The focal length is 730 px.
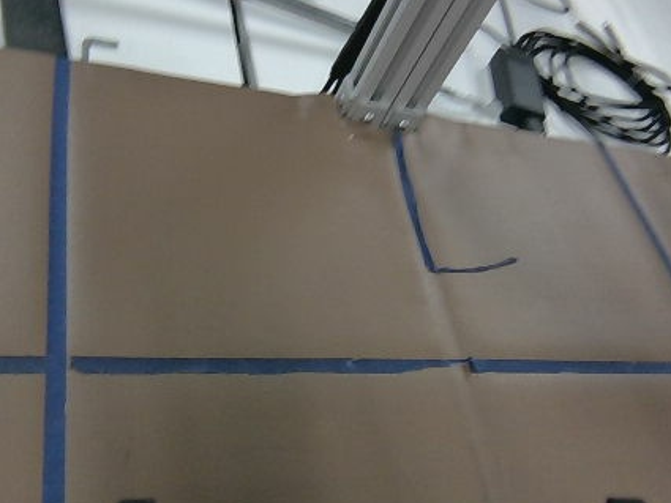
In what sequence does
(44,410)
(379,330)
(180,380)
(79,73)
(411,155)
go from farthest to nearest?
(411,155), (79,73), (379,330), (180,380), (44,410)

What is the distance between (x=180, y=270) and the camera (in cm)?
43.8

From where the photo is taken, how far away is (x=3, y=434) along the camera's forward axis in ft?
1.136

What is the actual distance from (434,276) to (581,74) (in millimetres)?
528

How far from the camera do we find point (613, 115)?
2.891ft

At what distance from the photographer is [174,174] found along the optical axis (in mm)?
479

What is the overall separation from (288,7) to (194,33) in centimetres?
9.9

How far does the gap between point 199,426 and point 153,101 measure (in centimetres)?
23.9

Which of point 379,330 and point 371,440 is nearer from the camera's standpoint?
point 371,440

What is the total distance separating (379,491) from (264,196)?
0.207 m

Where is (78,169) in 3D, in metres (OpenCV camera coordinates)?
(-0.159, -0.051, 0.452)

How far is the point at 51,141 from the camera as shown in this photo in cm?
45.7

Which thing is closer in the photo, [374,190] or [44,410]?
[44,410]

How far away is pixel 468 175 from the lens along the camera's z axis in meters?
0.595

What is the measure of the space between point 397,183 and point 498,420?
7.53 inches

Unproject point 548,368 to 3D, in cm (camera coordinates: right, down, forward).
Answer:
(14.7, 8.1, 50.6)

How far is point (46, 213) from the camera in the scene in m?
0.426

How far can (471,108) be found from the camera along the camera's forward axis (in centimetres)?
78.9

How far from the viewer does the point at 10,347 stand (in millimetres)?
372

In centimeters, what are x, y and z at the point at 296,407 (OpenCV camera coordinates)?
(-2.2, 8.8, 41.3)

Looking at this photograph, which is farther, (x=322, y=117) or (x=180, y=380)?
(x=322, y=117)

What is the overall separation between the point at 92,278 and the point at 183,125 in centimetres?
14.3

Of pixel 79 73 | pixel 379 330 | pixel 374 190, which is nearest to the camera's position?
pixel 379 330
